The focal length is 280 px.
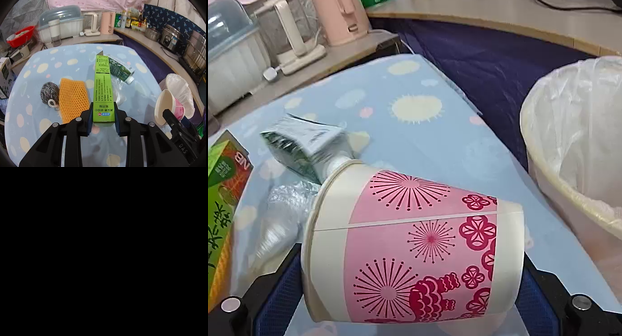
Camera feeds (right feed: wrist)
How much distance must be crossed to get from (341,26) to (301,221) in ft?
2.268

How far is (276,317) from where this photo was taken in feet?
0.242

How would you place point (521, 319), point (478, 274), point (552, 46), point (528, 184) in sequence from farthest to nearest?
1. point (552, 46)
2. point (528, 184)
3. point (521, 319)
4. point (478, 274)

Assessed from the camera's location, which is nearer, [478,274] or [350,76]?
[478,274]

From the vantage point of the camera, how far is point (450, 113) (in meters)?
0.317

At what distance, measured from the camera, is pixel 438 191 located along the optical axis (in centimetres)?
11.4

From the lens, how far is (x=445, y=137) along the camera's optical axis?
28.7 centimetres

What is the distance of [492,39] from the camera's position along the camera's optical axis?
0.548 meters

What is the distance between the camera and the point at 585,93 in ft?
0.933

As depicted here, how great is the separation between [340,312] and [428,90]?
31.5 cm

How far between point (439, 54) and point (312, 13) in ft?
1.445

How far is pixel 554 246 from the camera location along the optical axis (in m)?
0.179

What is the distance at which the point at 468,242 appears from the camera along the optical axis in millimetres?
97

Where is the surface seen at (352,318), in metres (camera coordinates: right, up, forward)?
(-0.025, -0.061, 0.100)

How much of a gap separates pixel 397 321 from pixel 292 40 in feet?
2.478

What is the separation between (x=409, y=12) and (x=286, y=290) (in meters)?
0.683

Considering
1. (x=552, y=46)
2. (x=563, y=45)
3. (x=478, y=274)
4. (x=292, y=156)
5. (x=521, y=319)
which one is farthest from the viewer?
(x=552, y=46)

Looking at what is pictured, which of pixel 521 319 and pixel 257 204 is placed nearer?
pixel 521 319

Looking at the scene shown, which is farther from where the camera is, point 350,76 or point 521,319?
point 350,76

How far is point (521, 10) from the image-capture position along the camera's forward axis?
45.1 centimetres

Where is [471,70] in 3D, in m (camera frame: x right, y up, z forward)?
(0.144, 0.248, 0.672)

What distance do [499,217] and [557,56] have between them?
445 millimetres

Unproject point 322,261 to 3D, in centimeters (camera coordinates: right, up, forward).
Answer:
(-3.5, -3.6, 9.8)
